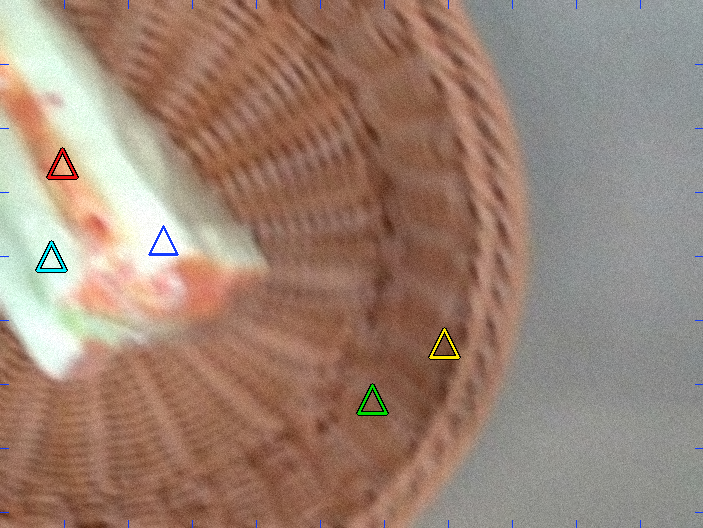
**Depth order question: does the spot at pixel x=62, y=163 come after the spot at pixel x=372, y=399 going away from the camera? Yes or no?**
No.

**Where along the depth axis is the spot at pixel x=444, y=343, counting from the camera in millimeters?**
352

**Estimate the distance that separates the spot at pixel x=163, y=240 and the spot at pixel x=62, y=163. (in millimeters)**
36

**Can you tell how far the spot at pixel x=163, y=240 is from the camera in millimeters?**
248

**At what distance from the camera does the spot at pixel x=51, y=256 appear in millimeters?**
249

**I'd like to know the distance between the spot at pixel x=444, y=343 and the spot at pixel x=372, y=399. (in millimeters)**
40

